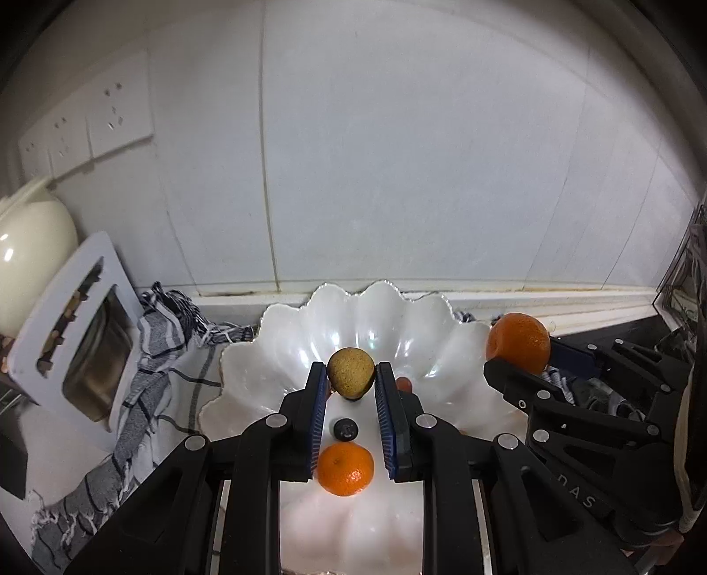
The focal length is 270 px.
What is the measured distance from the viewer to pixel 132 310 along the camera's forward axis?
0.25 meters

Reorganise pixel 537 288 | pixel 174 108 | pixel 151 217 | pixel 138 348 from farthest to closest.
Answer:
pixel 537 288 > pixel 138 348 > pixel 151 217 > pixel 174 108

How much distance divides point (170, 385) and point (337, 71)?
0.34 m

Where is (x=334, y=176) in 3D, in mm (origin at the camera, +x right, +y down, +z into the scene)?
(-14, -112, 227)

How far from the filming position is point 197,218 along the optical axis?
23.6cm

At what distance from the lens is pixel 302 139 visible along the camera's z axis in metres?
0.20

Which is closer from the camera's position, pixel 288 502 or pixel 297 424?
pixel 297 424

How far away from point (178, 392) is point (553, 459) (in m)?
0.32

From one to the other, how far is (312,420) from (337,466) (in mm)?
132

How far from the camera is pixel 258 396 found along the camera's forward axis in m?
0.23

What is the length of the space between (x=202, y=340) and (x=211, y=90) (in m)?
0.25

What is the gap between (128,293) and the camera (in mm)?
241

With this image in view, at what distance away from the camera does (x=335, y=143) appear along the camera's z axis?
0.673ft

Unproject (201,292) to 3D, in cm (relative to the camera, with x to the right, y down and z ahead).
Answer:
(-18.5, -1.0, 30.2)

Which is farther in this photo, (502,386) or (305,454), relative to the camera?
(502,386)

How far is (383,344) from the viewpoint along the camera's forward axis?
29.6cm

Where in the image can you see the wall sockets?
(88, 124)

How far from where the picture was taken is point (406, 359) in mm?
293
